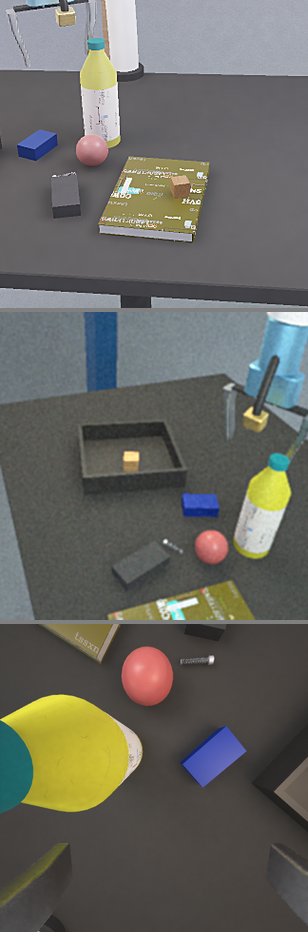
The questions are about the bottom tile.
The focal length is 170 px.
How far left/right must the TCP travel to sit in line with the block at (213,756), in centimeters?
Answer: Roughly 6.4 centimeters right for the block at (213,756).
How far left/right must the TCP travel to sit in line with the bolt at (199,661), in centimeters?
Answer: Roughly 4.6 centimeters right for the bolt at (199,661).
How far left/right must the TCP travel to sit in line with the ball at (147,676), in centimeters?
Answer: Roughly 1.5 centimeters left for the ball at (147,676).
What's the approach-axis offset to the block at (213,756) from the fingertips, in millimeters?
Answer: Around 128 millimeters forward.
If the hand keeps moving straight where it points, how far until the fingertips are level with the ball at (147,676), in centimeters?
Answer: Approx. 9.9 centimeters.
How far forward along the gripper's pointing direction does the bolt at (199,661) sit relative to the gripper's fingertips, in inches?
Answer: 5.8 inches or so.
